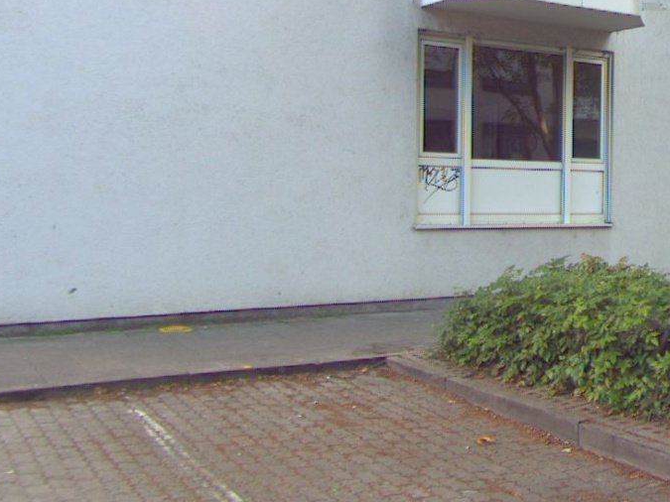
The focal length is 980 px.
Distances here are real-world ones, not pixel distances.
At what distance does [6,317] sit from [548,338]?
5.04 m

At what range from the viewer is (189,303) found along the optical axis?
10.1 m

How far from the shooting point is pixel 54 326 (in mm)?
9663

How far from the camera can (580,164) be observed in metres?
11.9

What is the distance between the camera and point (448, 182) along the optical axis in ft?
36.8

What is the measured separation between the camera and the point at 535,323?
6.98 metres

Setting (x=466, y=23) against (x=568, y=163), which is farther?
(x=568, y=163)

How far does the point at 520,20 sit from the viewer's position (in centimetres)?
1130

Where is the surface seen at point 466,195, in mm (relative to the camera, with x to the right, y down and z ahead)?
(1506, -607, 11322)

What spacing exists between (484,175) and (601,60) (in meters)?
2.21

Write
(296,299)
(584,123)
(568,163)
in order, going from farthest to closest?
1. (584,123)
2. (568,163)
3. (296,299)

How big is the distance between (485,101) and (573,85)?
1.36 m

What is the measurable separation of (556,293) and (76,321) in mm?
4746

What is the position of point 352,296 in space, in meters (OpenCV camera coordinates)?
(0.23, 0.46, 10.76)

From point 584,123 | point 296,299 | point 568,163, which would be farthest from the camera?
point 584,123

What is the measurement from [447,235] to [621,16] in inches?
130

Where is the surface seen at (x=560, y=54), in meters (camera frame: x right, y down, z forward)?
(2.72, -2.32, 11.67)

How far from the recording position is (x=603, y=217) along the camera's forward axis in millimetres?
11944

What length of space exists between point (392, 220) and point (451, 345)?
9.88 ft

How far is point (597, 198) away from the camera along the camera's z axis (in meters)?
12.0

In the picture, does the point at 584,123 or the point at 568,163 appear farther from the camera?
the point at 584,123

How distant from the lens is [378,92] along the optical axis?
1070 centimetres
